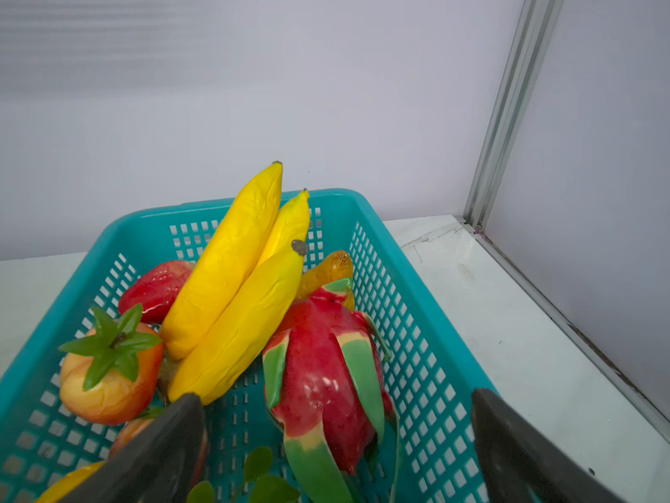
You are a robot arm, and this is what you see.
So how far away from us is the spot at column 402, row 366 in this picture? Its depth is about 0.218 metres.
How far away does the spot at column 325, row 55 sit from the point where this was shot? Looks like 0.353 metres.
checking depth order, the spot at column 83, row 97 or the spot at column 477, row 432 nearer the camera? The spot at column 477, row 432 is nearer.
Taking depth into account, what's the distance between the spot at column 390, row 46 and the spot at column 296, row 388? Approximately 0.389 metres.
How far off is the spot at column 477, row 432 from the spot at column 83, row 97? That's roughly 0.478 metres.
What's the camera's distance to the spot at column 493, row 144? Somewhere near 0.442 metres.
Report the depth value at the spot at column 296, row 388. The camera is 0.180 metres from the spot at column 296, row 388.
